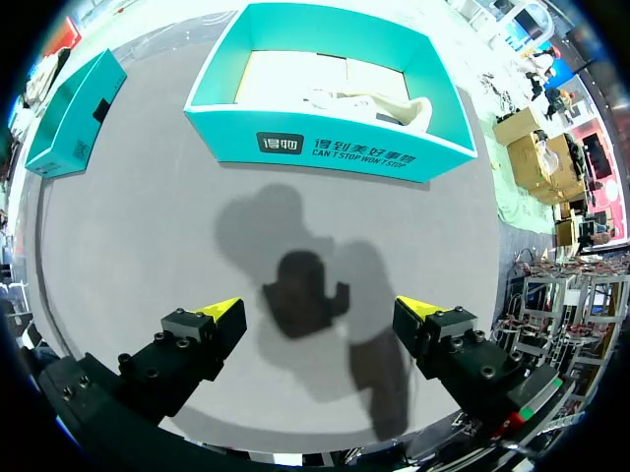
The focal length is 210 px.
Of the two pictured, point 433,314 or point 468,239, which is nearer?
point 433,314

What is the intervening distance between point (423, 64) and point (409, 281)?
431mm

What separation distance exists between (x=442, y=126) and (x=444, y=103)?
0.140ft

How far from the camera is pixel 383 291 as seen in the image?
316mm

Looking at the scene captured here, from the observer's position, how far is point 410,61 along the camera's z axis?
32.7cm

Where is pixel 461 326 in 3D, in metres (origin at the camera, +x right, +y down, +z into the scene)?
(0.057, 0.041, 0.063)

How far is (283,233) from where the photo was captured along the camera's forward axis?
0.991ft

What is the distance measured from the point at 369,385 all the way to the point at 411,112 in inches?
18.37

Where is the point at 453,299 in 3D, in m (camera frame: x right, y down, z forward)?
(0.268, 0.146, 0.338)

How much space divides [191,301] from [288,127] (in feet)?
0.937

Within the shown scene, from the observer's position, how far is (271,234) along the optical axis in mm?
299

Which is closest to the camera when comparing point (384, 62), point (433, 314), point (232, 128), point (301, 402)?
point (433, 314)

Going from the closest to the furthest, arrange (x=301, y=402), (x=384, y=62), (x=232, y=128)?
1. (x=232, y=128)
2. (x=301, y=402)
3. (x=384, y=62)

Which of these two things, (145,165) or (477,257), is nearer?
(145,165)

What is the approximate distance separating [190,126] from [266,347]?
0.400m

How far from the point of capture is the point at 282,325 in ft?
0.938

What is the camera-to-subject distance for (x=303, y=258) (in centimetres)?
30.3

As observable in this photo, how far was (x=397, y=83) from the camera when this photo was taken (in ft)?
1.202

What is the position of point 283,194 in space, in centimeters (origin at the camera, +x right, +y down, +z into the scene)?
(-5.5, -4.9, 30.8)

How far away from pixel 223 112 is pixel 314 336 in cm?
32.1

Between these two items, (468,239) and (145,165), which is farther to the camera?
(468,239)

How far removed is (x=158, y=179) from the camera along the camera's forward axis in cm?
27.7

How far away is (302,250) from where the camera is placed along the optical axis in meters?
0.304
